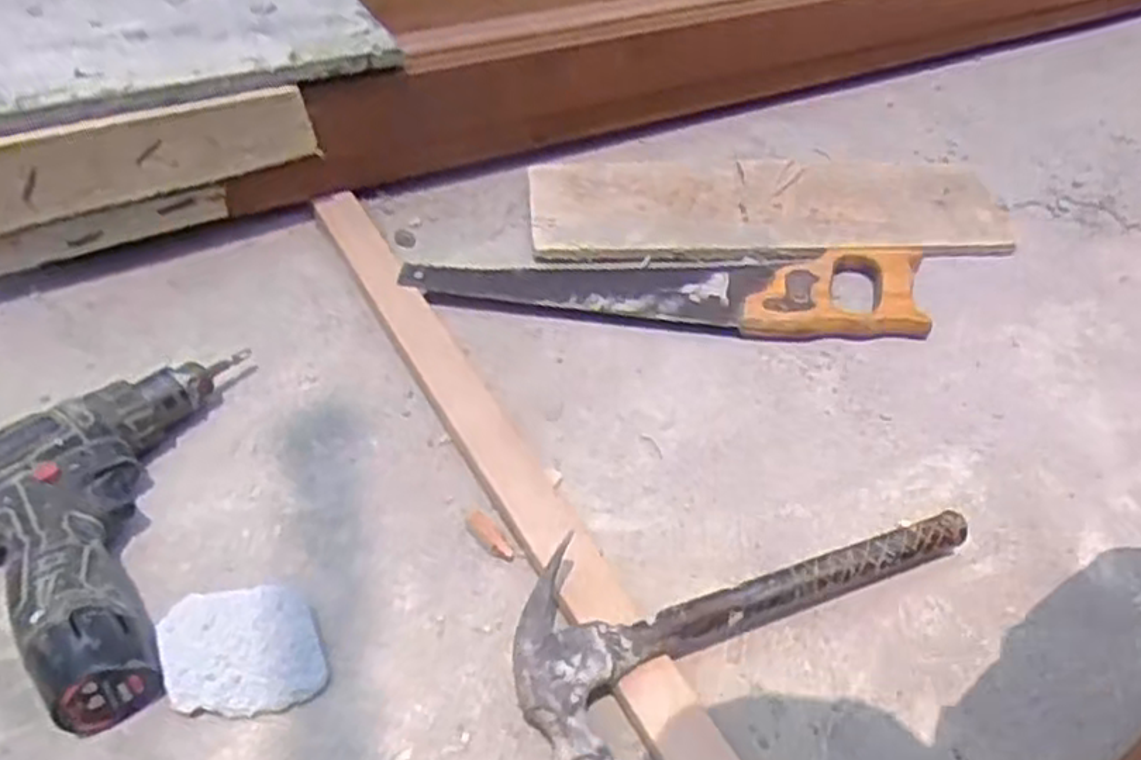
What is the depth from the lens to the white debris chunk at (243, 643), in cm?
50.9
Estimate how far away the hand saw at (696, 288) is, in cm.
76.2
